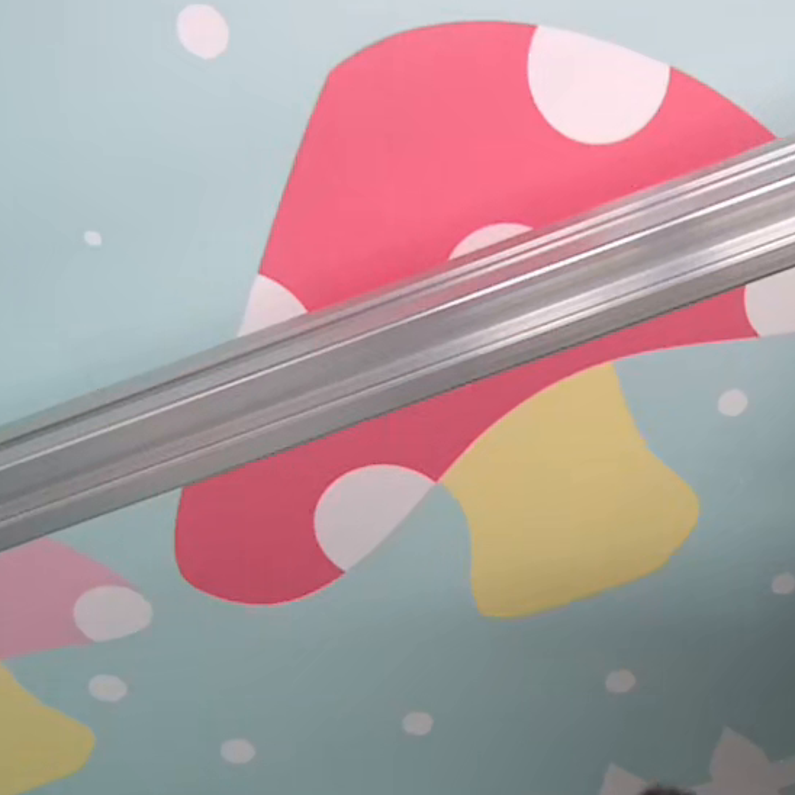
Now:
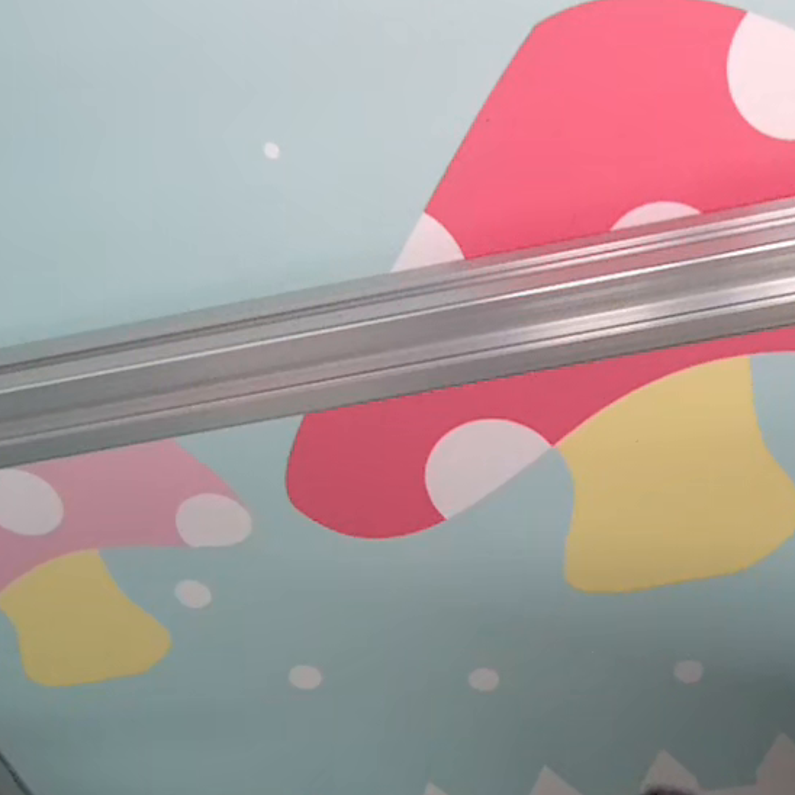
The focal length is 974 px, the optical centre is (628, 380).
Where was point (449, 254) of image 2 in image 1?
[290, 310]
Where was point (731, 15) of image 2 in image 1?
[522, 31]
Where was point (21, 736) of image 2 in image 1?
out of view
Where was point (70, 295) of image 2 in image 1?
out of view
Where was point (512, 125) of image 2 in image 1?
[328, 174]
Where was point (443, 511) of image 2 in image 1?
[339, 564]
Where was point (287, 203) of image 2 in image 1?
[120, 287]
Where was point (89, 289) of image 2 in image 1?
out of view
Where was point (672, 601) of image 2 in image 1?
[589, 613]
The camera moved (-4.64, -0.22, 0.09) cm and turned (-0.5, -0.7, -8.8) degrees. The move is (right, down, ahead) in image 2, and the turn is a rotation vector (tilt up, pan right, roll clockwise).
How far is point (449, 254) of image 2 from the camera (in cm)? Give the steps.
Match in image 1: (290, 310)
Lens distortion: small, but non-square pixels can throw off triangulation
Depth ≈ 34.4 cm
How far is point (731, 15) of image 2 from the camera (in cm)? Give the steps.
Match in image 1: (522, 31)
Lens distortion: small, but non-square pixels can throw off triangulation
Depth ≈ 30.9 cm
